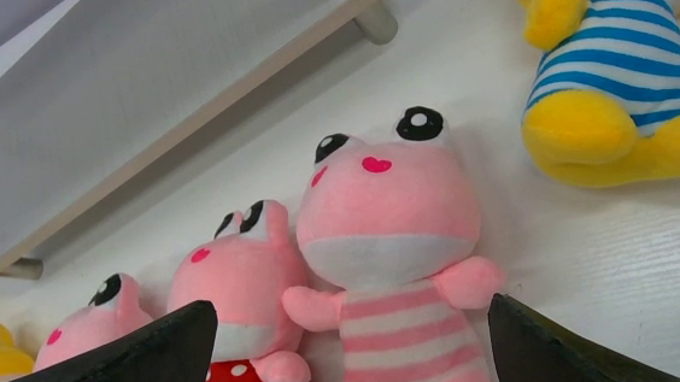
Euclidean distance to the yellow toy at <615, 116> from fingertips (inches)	5.9
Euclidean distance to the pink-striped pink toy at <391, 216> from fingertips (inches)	4.0
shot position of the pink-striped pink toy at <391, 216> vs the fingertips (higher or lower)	higher
